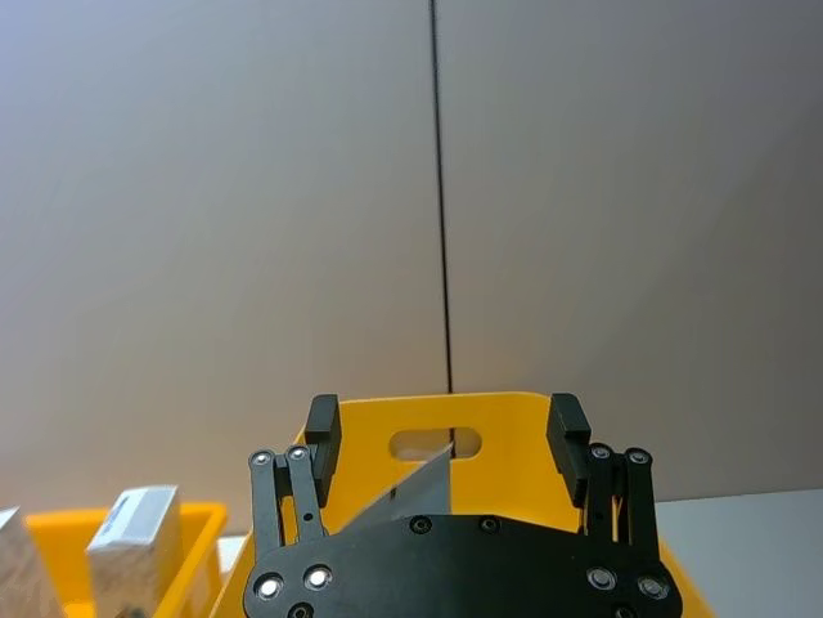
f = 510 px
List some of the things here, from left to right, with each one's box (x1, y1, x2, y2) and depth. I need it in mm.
- yellow plastic bin: [26, 503, 226, 618], 364 mm
- brown box: [86, 485, 183, 618], 281 mm
- yellow plastic bin: [212, 393, 714, 618], 439 mm

